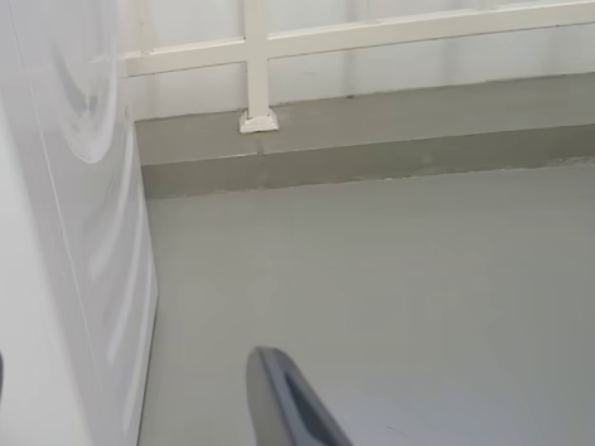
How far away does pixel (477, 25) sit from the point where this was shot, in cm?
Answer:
119 centimeters
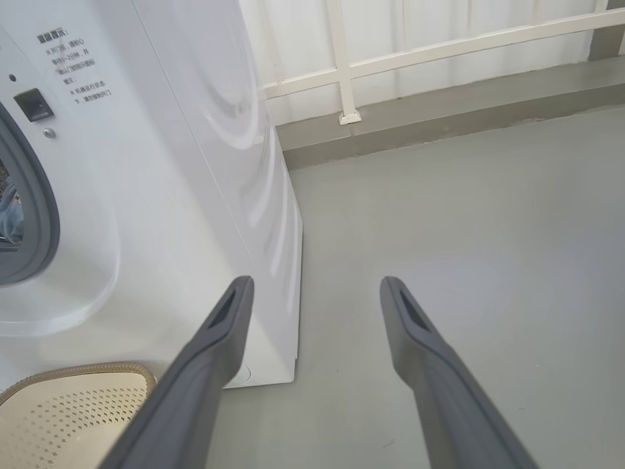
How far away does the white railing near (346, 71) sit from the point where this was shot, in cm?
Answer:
93 centimeters
